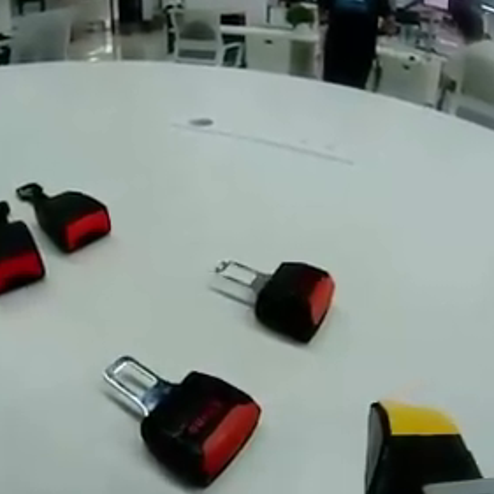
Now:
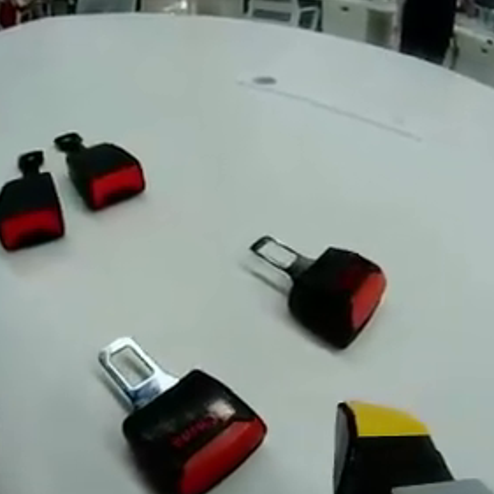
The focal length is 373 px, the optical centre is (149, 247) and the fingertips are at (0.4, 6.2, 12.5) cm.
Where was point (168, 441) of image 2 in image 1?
[185, 433]
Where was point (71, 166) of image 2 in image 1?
[39, 213]
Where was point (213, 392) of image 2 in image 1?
[215, 388]
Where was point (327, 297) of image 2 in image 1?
[288, 303]
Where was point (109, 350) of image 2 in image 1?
[111, 368]
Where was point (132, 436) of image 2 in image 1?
[150, 434]
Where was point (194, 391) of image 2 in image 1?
[198, 389]
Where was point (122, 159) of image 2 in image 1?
[88, 204]
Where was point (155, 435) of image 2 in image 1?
[174, 430]
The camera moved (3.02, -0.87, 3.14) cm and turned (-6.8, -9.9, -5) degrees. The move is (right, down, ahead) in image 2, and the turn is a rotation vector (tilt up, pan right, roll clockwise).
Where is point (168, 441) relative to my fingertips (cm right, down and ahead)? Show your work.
Match in image 1: (185, 433)
Lens distortion: noticeable, but triangulation still works here
Without the rotation = (185, 433) rotated by (6.8, 9.9, 5) degrees = (234, 390)
Parallax in x = 234 − 168 = 66 px
Pixels from centre = 234 − 149 = 85 px
Depth = (focal length × move right − pixels from centre × move ahead) ÷ parallax = (373 × 3.02 − 85 × 3.14) ÷ 66 = (1126.46 − 266.9) ÷ 66 = 859.56 ÷ 66 = 13.0 cm
Right of the camera ≈ 0.7 cm
Down from the camera ≈ 7.5 cm
Offset = (right, down, depth) − fingertips = (0.7, 7.5, 13.0) − (0.4, 6.2, 12.5) = (0.3, 1.3, 0.5) cm
Would the fingertips close on that exact spot? maybe
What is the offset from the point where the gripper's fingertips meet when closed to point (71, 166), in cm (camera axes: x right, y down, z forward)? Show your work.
Match in image 1: (39, 213)
Lens distortion: small
Without the rotation = (39, 213) rotated by (6.8, 9.9, 5) degrees = (110, 163)
Parallax in x = 110 − 71 = 39 px
Pixels from centre = 110 − 149 = -39 px
Depth = (focal length × move right − pixels from centre × move ahead) ÷ parallax = (373 × 3.02 − (-39) × 3.14) ÷ 39 = (1126.46 − (-122.46)) ÷ 39 = 1248.92 ÷ 39 = 32.0 cm
Right of the camera ≈ -7.0 cm
Down from the camera ≈ -7.3 cm
Offset = (right, down, depth) − fingertips = (-7.0, -7.3, 32.0) − (0.4, 6.2, 12.5) = (-7.4, -13.5, 19.5) cm
Would the fingertips close on that exact spot? no
